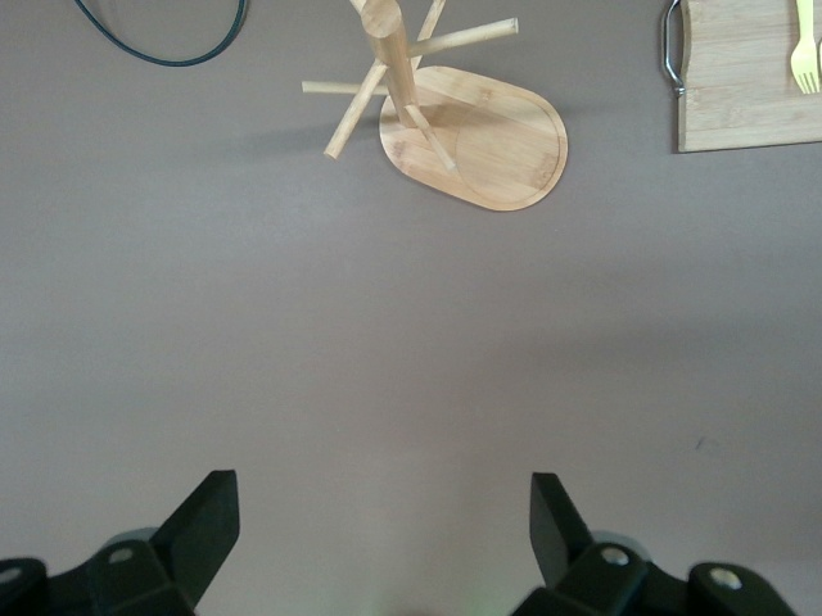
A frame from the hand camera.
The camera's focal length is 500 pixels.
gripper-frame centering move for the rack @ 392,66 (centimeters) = left 0.6; up 21.9
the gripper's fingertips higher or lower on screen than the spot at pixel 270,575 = higher
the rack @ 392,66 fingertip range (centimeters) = 29.9
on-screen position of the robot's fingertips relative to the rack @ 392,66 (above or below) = below
